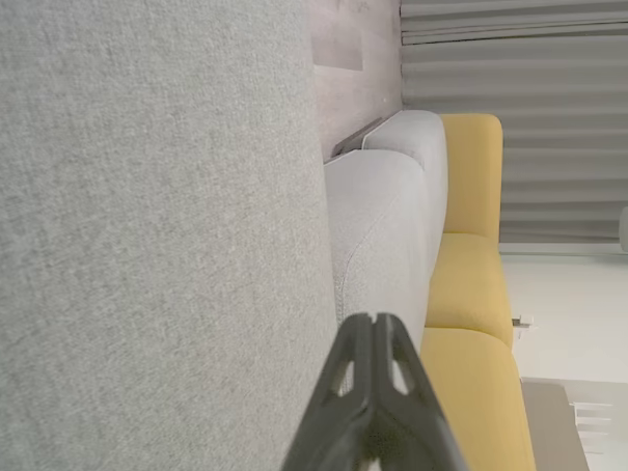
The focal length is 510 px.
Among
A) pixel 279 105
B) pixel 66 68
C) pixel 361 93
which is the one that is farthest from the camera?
pixel 361 93

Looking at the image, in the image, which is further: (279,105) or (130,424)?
(279,105)

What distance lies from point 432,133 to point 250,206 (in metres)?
2.097

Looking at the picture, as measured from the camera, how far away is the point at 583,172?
132.22 inches

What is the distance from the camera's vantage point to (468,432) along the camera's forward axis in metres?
1.179

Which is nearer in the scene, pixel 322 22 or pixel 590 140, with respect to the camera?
pixel 322 22

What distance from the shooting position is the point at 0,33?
128 mm

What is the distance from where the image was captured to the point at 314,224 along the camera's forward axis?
35.1cm

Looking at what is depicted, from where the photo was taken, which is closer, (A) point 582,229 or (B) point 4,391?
(B) point 4,391

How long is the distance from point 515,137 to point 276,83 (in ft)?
11.417

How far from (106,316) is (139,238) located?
1.11 inches

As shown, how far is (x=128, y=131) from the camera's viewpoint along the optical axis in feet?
0.548

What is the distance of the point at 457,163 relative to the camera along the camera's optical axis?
279.1 cm

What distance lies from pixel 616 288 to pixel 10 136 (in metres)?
3.171

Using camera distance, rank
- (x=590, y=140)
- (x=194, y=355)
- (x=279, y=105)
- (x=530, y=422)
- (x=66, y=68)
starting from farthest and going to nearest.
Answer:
1. (x=590, y=140)
2. (x=530, y=422)
3. (x=279, y=105)
4. (x=194, y=355)
5. (x=66, y=68)

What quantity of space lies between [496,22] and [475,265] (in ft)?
6.069

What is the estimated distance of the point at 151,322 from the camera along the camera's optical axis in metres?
0.173

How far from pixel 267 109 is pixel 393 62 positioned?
313.2cm

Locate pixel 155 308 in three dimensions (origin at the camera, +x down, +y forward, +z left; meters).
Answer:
(0.025, 0.175, 0.053)

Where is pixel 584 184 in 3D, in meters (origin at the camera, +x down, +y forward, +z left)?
(-0.361, 3.380, -1.868)

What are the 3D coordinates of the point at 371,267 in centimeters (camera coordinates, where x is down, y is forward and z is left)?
(4.7, 73.6, -8.4)

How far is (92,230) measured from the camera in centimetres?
15.2

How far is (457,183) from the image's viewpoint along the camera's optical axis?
2.790 m
